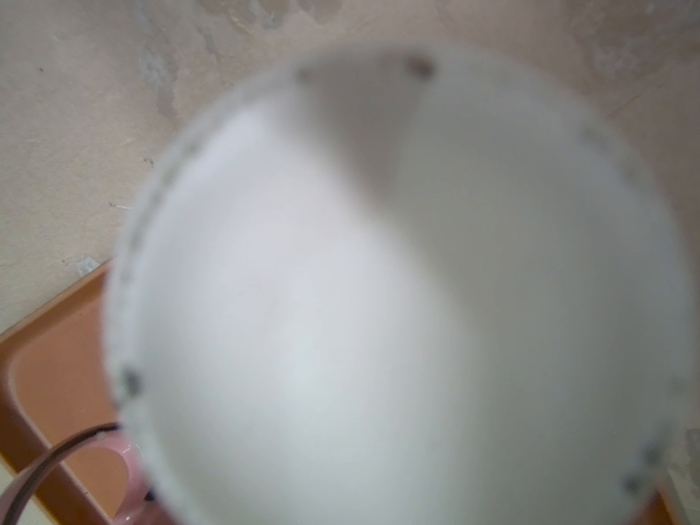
more remote of the spot at (29, 487) and the spot at (55, 405)	the spot at (55, 405)
Euclidean distance the spot at (24, 429) to the spot at (29, 487)	7.9 cm
the spot at (24, 429) depth	16.0 cm
camera-to-spot at (695, 404) distance	13.2 cm
the spot at (187, 20) depth value	11.9 cm
sensor-to-spot at (107, 134) distance	13.1 cm
viewer distance to the spot at (148, 98)	12.7 cm
